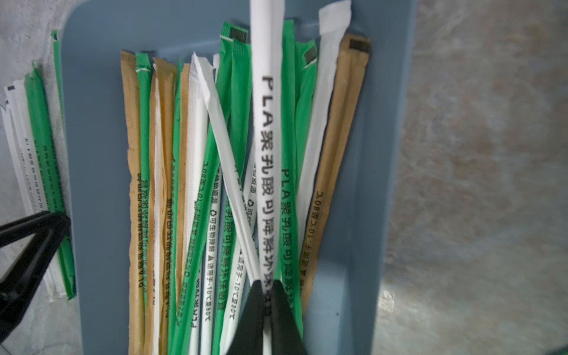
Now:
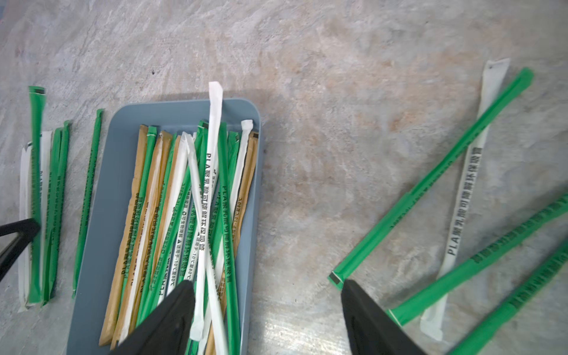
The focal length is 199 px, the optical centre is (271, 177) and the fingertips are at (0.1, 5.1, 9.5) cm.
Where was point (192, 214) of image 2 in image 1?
[227, 216]
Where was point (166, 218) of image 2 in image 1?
[186, 218]
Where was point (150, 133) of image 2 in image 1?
[140, 66]
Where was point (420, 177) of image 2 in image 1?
out of view
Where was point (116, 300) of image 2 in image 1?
[139, 319]
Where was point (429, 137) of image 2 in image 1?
out of view
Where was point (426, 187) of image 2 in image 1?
out of view
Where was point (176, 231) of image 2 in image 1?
[204, 243]
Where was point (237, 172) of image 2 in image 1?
[311, 136]
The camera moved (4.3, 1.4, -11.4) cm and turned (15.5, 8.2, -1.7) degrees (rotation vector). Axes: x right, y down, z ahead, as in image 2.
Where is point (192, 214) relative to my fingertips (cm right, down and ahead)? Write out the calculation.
Match in image 1: (227, 216)
Lens distortion: small
With the camera's turn undone = (227, 216) rotated by (-15.5, -8.2, 1.7) degrees = (187, 278)
Shift in y = 278 - 214 = 64 px
Pixels from centre = 278 - 177 = 101 px
Depth = (focal length * move down - pixels from centre * move ahead) / shift = (199 * 1.4 - 101 * (-11.4)) / 64 = (278.6 - (-1151.4)) / 64 = 1430 / 64 = 22.3 cm
Right of the camera ≈ -8.9 cm
Down from the camera ≈ 3.8 cm
From the fingertips = (right, down, depth) - fingertips = (-8.9, 3.8, 22.3) - (0.1, 5.1, 9.5) = (-9.0, -1.3, 12.8) cm
Is that point where the fingertips would close? no
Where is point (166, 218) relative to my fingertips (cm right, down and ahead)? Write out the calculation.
Match in image 1: (186, 218)
Lens distortion: small
With the camera's turn undone = (186, 218) rotated by (-15.5, -8.2, 1.7) degrees = (136, 282)
Shift in y = 282 - 218 = 64 px
Pixels from centre = 282 - 177 = 105 px
Depth = (focal length * move down - pixels from centre * move ahead) / shift = (199 * 1.4 - 105 * (-11.4)) / 64 = (278.6 - (-1197)) / 64 = 1475.6 / 64 = 23.1 cm
Right of the camera ≈ -12.1 cm
Down from the camera ≈ 4.4 cm
From the fingertips = (right, down, depth) - fingertips = (-12.1, 4.4, 23.1) - (0.1, 5.1, 9.5) = (-12.2, -0.7, 13.6) cm
Is that point where the fingertips would close? no
